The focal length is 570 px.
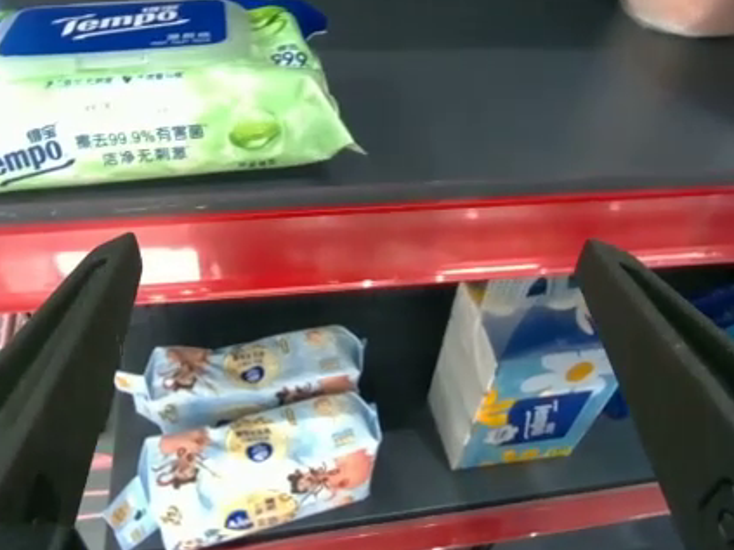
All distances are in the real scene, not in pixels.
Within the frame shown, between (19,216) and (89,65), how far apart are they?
0.072 metres

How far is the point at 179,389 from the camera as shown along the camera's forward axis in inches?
21.81

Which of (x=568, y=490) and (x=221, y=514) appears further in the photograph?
(x=568, y=490)

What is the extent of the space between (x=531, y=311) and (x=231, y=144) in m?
0.351

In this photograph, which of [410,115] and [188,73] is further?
[410,115]

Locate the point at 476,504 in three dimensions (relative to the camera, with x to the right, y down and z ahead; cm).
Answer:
(11.5, 24.4, 61.6)

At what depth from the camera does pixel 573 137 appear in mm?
320

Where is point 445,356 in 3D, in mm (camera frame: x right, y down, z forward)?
(81, 87, 618)

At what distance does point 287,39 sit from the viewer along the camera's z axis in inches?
10.75

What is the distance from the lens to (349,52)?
0.370 meters

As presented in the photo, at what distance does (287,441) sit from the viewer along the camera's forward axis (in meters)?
0.527

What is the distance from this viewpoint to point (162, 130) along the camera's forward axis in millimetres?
240

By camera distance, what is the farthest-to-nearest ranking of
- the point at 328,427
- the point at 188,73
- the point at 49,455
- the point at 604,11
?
1. the point at 328,427
2. the point at 604,11
3. the point at 188,73
4. the point at 49,455

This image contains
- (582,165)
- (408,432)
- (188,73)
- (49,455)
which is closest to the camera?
(49,455)

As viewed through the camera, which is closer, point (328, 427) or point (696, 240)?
point (696, 240)

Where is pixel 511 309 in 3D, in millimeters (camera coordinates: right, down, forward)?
(126, 31, 520)

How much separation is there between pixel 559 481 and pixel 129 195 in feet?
1.857

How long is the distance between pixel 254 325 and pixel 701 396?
2.136 ft

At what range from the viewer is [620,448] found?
67.5 centimetres

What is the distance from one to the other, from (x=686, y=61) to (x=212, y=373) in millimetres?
475

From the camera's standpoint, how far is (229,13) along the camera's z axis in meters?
0.271

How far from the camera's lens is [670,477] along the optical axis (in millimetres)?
98

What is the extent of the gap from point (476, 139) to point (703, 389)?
0.781 feet
